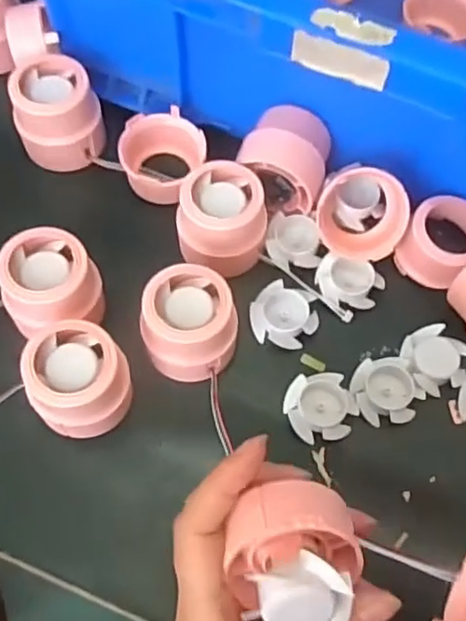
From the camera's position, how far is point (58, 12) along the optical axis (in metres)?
0.405

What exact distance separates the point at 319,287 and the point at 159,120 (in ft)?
0.483

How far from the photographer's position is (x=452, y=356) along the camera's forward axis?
364 mm

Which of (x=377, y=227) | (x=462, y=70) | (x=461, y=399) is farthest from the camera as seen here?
(x=377, y=227)

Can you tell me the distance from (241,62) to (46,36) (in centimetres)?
12.8

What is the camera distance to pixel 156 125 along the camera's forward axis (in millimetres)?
416

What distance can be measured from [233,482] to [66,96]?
0.281 metres

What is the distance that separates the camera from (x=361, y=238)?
1.323ft

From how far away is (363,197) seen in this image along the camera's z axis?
0.404 m

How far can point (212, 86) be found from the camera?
0.414 meters

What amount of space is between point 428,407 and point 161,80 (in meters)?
0.262

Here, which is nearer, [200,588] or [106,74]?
[200,588]

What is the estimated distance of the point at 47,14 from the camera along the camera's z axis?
1.349 feet

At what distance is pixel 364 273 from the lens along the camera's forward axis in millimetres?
395

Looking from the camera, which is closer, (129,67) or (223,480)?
(223,480)

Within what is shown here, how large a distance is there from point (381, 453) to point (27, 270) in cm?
22.2

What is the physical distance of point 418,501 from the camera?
337 mm

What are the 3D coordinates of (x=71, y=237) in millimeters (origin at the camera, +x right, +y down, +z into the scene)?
(-89, -39, 356)

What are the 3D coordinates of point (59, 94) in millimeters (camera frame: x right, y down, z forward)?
(-107, -131, 408)

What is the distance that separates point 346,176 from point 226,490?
0.210 m

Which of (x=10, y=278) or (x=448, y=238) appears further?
(x=448, y=238)

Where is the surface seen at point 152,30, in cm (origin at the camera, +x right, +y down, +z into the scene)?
(-4.6, -15.9, 38.3)

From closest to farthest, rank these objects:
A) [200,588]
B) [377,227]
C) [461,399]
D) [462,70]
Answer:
1. [200,588]
2. [462,70]
3. [461,399]
4. [377,227]
